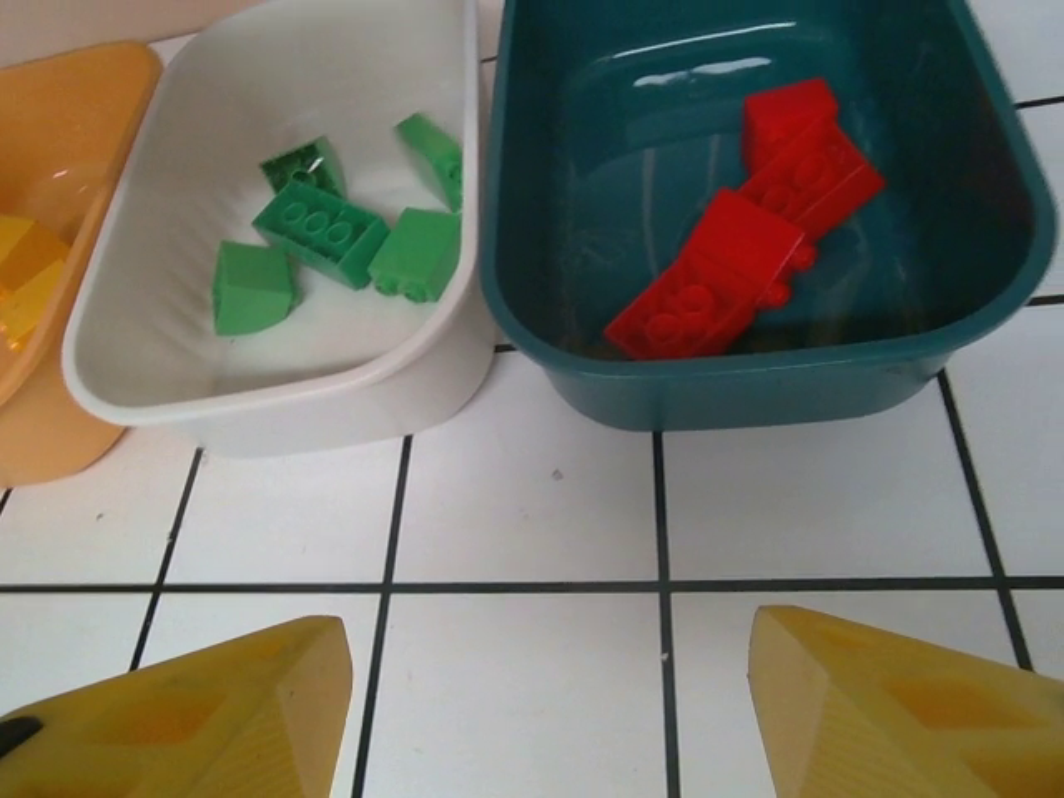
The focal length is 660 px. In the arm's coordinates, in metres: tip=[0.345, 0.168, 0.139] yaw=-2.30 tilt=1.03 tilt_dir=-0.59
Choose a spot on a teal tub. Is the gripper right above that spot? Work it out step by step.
Teal tub: pixel (748, 374)
Going straight down, the gripper lands at: (641, 733)
Error right in the image ≈ 0.043 m
Error up in the image ≈ 0.080 m
Image right, in the arm's axes = (cos(yaw), sin(yaw)) = (cos(-2.30), sin(-2.30)) = (-0.666, -0.746)
Image up, in the arm's axes = (-sin(yaw), cos(yaw)) = (0.746, -0.666)
Move = error right · image right + error up · image up = 0.043 · (-0.666, -0.746) + 0.080 · (0.746, -0.666) = (0.031, -0.085) m
New position = tip + move = (0.345, 0.168) + (0.031, -0.085) = (0.376, 0.083) m
Length of the move = √(0.031² + (-0.085)²) = 0.090 m
Lined up (within 0.02 m)? 0.090 ≥ 0.02, so no
